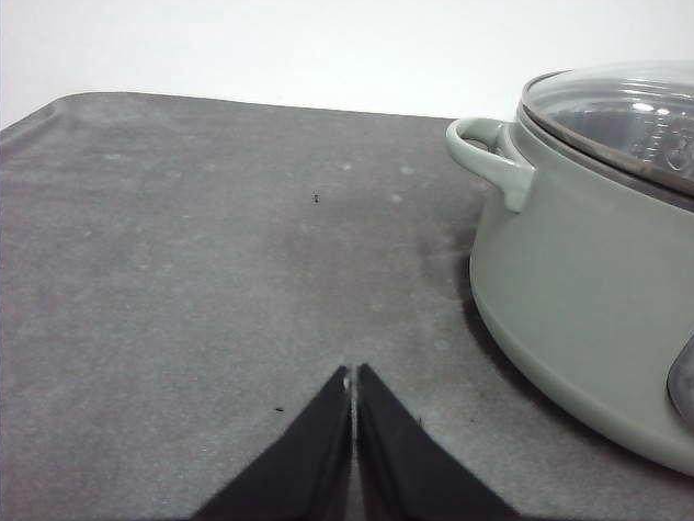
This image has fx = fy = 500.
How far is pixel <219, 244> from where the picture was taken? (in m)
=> 0.393 m.
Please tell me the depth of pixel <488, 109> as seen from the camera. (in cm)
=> 72.3 cm.
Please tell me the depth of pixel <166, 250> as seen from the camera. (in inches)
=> 15.0 in.
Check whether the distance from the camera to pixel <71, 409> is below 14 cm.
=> No.
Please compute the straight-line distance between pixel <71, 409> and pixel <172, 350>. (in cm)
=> 5.7 cm.
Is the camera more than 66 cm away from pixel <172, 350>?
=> No.
